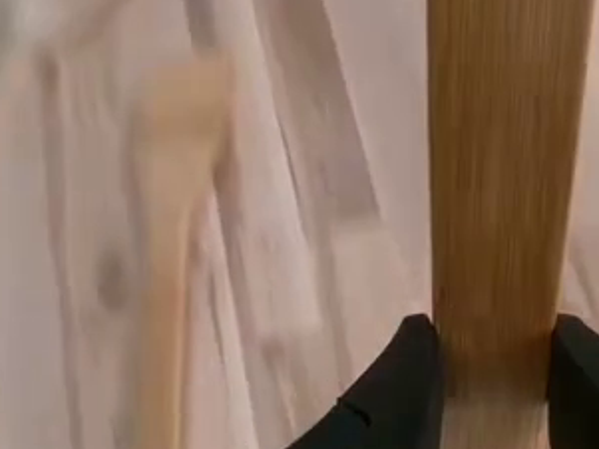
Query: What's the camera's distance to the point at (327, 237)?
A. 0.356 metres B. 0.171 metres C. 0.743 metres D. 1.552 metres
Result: A
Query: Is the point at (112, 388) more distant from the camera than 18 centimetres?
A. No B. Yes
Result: B
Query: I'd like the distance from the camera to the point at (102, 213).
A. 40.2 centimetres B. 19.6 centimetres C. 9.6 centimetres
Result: A
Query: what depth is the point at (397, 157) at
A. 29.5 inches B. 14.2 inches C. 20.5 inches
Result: B
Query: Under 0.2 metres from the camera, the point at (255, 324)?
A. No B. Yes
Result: A
